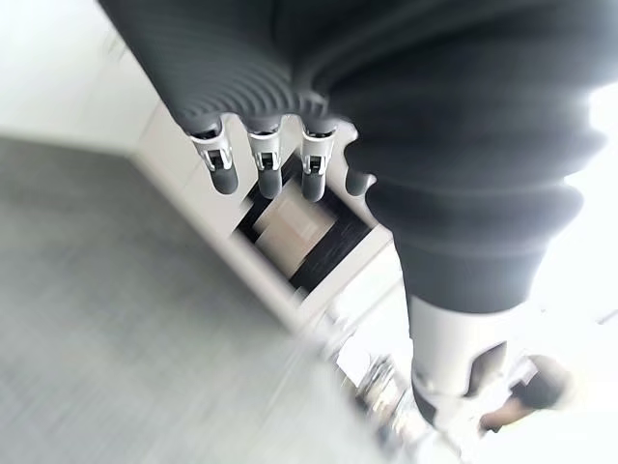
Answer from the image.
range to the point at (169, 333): 0.958 m
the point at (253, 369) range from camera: 1.077 m
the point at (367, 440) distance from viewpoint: 1.227 m
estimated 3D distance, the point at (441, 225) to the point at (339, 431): 1.288 m
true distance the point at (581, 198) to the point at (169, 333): 1.068 m
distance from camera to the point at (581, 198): 0.063 m
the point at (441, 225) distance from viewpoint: 0.073 m
